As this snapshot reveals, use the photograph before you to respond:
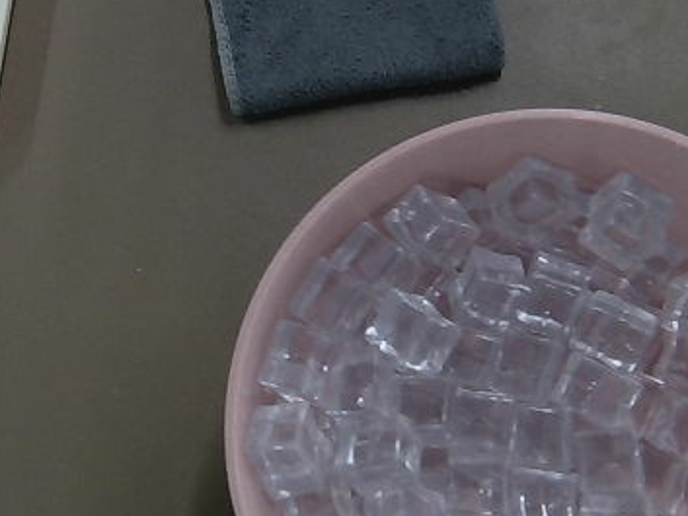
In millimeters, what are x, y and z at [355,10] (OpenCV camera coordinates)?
(5, -110, 400)

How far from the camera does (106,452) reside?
14.83 inches

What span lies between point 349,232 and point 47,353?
15.4 cm

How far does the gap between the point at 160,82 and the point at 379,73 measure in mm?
100

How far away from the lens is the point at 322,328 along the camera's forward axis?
316mm

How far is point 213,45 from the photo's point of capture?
1.340 ft

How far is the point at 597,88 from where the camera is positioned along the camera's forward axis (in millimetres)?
400

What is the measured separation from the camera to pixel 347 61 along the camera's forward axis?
0.392 m

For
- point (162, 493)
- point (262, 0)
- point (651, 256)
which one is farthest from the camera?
point (262, 0)

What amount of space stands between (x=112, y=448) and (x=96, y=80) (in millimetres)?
166

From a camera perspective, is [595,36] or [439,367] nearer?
[439,367]

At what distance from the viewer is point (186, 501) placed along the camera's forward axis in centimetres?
37.2

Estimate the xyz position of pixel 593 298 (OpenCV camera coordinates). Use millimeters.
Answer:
(89, 15, 331)

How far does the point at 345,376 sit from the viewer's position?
315 mm

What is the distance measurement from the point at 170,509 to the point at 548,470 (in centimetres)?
15.4

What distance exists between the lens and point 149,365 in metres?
0.383

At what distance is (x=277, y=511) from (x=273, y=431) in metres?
0.026

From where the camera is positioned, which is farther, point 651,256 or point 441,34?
point 441,34

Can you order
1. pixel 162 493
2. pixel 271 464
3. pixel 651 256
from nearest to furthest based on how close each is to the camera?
pixel 271 464 → pixel 651 256 → pixel 162 493

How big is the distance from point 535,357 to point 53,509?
0.681 feet

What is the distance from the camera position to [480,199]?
33.5 cm

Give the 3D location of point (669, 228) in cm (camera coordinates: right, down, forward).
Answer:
(11.1, -1.0, 31.7)
